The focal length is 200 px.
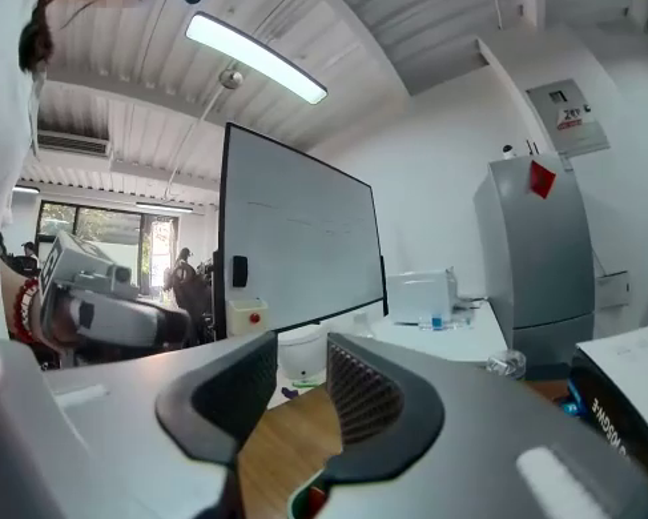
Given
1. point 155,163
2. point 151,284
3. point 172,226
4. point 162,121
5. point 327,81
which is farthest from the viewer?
point 172,226

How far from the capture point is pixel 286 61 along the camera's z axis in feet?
3.564

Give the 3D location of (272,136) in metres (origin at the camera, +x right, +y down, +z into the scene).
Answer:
(-0.739, -1.814, 2.563)

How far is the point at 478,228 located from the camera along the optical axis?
1393 millimetres

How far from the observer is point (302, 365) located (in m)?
1.951

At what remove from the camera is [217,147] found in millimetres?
2703

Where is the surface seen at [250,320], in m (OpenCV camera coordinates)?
(-0.234, 0.201, 0.619)

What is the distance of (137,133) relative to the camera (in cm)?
192.5

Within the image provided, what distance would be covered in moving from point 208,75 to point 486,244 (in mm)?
2964

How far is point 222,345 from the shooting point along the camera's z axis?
0.265 feet

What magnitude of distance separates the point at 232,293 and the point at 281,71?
1672 mm

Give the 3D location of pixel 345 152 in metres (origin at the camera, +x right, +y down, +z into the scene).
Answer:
(0.290, -1.329, 2.302)

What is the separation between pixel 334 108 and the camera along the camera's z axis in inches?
82.35

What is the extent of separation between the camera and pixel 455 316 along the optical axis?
0.844 meters

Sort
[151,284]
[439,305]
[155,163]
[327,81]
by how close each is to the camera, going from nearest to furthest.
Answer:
[439,305] → [327,81] → [155,163] → [151,284]

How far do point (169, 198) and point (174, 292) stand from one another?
429.2 centimetres

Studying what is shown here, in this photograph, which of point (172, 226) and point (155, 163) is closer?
point (155, 163)

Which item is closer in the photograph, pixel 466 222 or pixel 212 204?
pixel 466 222

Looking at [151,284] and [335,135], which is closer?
[335,135]

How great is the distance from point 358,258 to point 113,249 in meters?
5.596

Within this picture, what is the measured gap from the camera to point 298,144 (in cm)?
277.1

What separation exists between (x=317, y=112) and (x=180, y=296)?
2.533 metres

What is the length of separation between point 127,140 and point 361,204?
3714 millimetres
